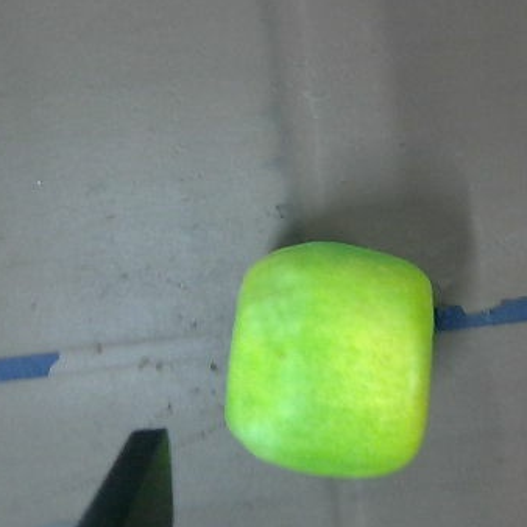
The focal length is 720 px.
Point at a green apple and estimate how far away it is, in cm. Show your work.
Pixel: (328, 376)
Endpoints: (320, 475), (341, 243)
Span in pixels = √((341 − 320)² + (475 − 243)²) = 233 px
Real span ≈ 7.5 cm
Depth = focal length × real span / span in pixels = 720 × 7.5 / 233 = 23.2 cm
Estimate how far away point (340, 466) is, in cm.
23.0
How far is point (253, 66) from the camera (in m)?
0.278
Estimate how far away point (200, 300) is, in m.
0.292
